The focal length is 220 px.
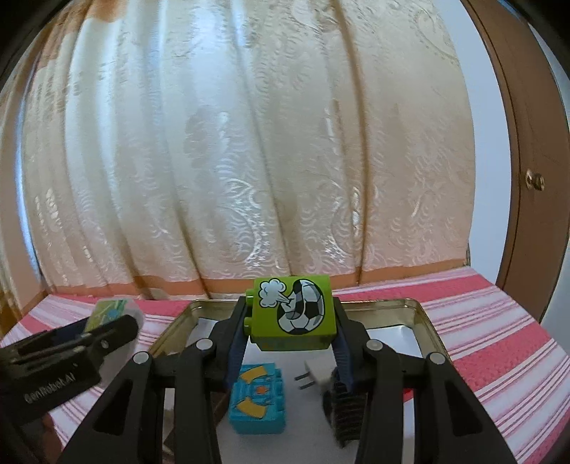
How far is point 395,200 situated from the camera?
0.290 meters

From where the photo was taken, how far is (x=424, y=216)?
1.007ft

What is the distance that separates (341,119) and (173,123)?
0.244 metres

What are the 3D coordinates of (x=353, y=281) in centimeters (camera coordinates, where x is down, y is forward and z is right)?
(6.0, 35.4, 11.1)

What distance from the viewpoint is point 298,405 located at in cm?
16.3

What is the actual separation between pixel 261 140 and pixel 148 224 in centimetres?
22.5

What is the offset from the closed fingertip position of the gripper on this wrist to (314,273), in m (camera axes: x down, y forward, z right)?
(0.007, 0.220, 0.041)

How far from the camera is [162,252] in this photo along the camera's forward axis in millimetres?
331

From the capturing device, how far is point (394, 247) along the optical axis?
0.327 m

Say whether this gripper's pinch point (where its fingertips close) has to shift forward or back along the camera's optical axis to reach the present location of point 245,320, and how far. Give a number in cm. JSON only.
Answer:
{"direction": "back", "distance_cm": 3.5}

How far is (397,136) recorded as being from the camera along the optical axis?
249 mm

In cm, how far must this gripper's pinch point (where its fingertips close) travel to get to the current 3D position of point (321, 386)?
10.1

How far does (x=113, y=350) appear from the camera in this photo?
0.092 meters

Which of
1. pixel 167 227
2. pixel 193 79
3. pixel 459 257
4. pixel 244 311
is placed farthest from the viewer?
pixel 459 257

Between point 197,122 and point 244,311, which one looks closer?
point 244,311

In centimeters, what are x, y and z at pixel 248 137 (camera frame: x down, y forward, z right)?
(-14.2, 25.9, -5.2)

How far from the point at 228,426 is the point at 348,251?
0.284m

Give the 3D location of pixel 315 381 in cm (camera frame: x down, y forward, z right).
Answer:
(12.3, 17.2, 2.6)

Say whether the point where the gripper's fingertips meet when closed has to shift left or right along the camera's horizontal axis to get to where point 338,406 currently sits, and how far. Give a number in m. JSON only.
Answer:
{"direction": "right", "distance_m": 0.035}

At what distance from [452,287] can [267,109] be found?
42.0 cm

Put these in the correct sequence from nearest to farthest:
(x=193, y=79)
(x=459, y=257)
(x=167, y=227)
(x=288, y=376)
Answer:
1. (x=288, y=376)
2. (x=193, y=79)
3. (x=167, y=227)
4. (x=459, y=257)

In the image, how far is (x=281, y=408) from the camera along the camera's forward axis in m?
0.140

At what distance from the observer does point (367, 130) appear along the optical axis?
0.245 m

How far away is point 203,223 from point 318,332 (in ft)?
0.936

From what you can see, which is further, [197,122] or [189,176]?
[189,176]

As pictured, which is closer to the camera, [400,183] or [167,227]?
[400,183]

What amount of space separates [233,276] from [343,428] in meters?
0.288
